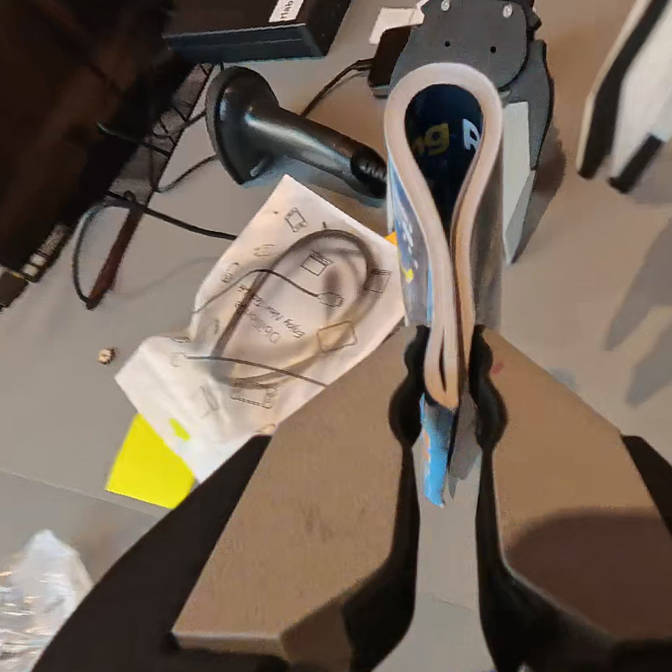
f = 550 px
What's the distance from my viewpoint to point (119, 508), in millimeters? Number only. 544
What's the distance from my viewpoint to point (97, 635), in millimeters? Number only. 69
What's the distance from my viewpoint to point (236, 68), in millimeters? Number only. 462
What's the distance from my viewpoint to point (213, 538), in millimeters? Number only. 80
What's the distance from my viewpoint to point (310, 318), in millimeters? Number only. 408
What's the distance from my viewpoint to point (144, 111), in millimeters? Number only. 655
